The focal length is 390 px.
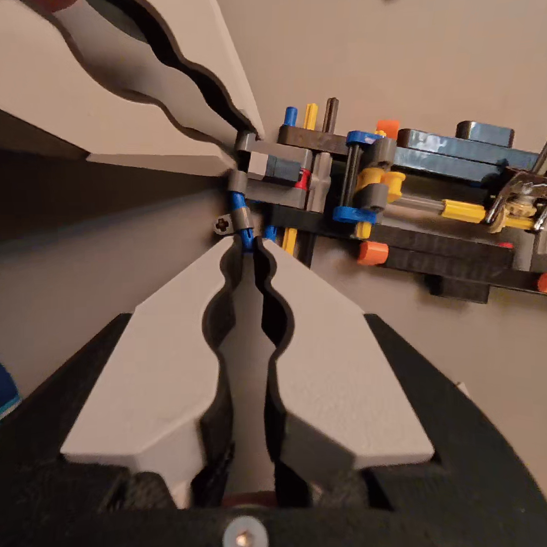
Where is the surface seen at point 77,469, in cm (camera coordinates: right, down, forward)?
(-3.1, 3.1, 5.9)

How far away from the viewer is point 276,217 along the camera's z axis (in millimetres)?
152

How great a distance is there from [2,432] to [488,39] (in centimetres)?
23.9

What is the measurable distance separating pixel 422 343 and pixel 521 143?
0.344 feet

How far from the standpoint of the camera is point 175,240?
0.15 metres

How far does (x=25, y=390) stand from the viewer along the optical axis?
135mm

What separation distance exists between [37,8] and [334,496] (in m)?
0.12

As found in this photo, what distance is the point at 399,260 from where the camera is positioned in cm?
15.6

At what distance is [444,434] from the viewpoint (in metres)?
0.07

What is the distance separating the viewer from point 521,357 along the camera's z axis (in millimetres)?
171

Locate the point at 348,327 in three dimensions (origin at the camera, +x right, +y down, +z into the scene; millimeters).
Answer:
(17, 13, 91)

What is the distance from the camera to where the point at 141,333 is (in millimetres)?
86

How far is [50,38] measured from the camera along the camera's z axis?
0.09 metres

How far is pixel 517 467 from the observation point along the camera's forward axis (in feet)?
0.21

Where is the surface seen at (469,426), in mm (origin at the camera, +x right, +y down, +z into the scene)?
(34, 27, 70)
